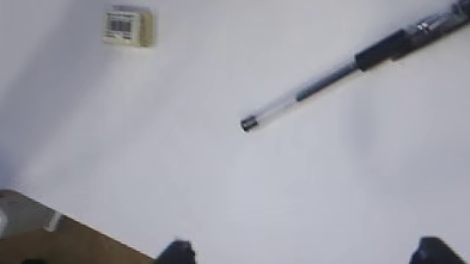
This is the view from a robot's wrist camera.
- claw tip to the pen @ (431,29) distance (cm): 19.9
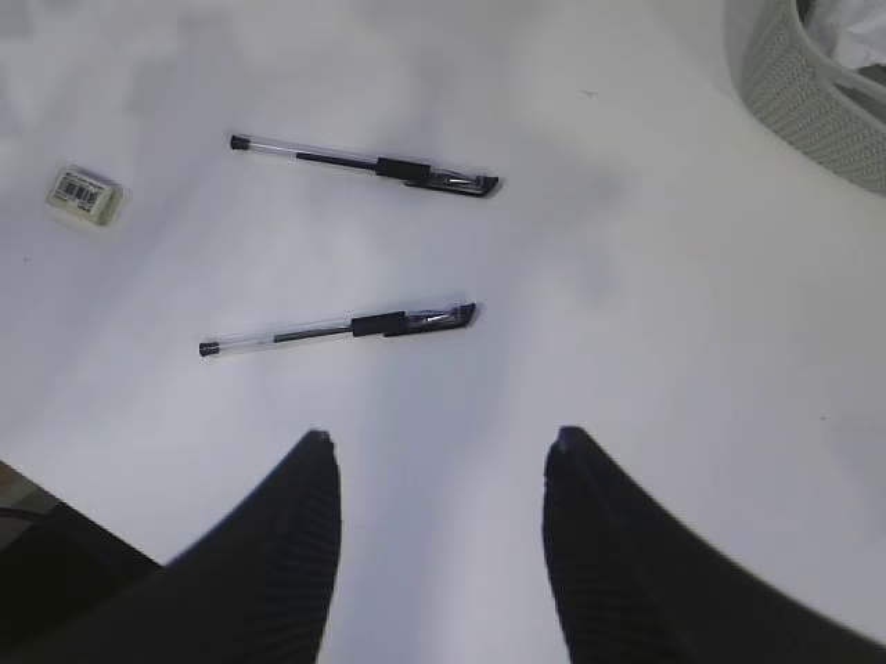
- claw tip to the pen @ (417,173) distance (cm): 27.6
